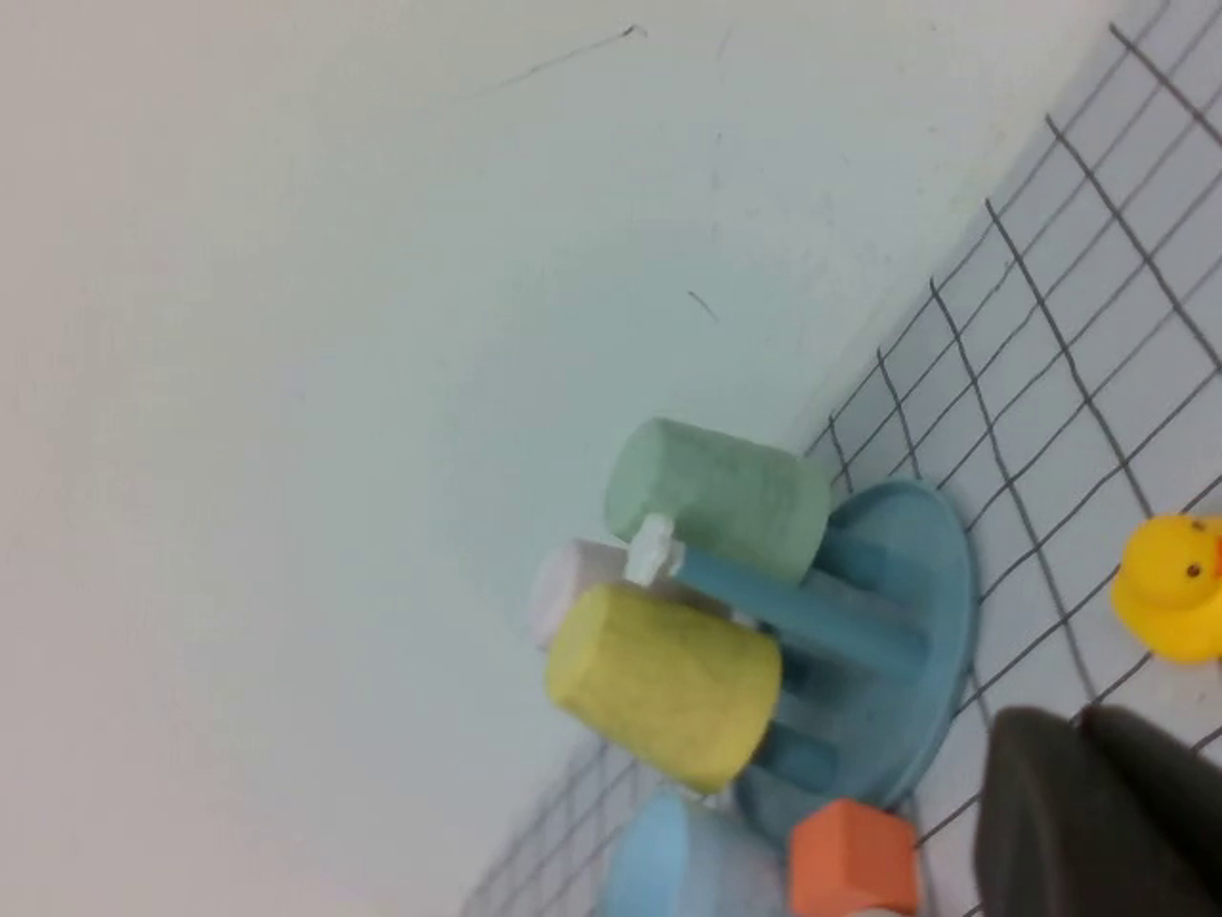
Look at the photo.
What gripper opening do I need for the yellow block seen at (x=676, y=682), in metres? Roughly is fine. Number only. 0.06
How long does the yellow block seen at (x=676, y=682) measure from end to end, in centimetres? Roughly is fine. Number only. 9
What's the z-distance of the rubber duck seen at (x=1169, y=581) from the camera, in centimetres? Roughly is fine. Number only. 33
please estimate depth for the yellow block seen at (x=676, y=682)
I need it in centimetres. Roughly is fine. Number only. 44
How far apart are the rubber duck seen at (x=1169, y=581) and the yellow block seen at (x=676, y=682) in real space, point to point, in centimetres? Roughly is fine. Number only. 18
